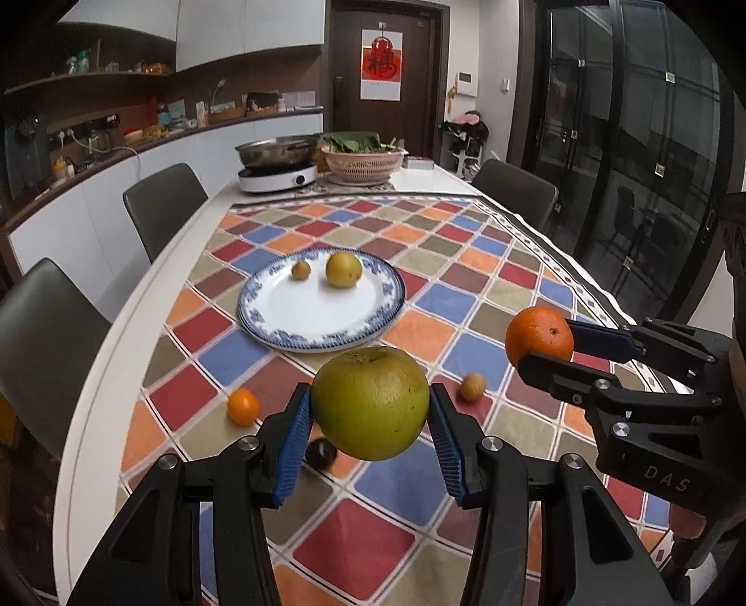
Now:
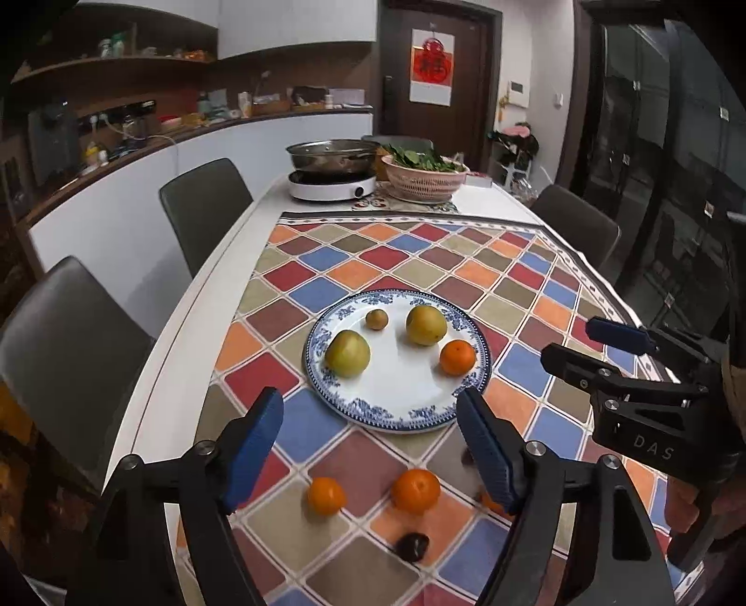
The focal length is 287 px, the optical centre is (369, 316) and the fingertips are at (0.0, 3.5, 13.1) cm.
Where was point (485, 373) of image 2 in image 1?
[398, 303]
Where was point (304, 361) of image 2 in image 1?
[237, 307]
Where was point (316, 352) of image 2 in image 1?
[247, 299]
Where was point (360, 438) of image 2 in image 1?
[280, 362]
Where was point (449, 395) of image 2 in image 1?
[361, 322]
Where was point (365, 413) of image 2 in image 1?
[283, 339]
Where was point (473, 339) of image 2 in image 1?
[390, 279]
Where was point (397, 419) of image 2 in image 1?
[311, 342]
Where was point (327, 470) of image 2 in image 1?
[247, 388]
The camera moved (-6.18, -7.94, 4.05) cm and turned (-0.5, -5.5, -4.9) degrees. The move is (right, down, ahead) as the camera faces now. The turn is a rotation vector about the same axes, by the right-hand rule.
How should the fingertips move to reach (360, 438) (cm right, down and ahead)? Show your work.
In image 1: (280, 362)
Lens distortion: too large to triangulate
Depth by eye ≈ 26.0 cm
Right of the camera ≈ -0.9 cm
Down from the camera ≈ 11.8 cm
From the fingertips = (right, down, depth) − fingertips = (-0.9, 11.8, 26.0) − (0.0, 3.5, 13.1) = (-0.9, 8.3, 12.9) cm
Is that point where the fingertips would close? no
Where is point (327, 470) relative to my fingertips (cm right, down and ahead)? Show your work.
In image 1: (247, 388)
Lens distortion: too large to triangulate
Depth by eye ≈ 23.4 cm
Right of the camera ≈ -3.9 cm
Down from the camera ≈ 14.1 cm
From the fingertips = (right, down, depth) − fingertips = (-3.9, 14.1, 23.4) − (0.0, 3.5, 13.1) = (-3.9, 10.6, 10.3) cm
Is that point where the fingertips would close? no
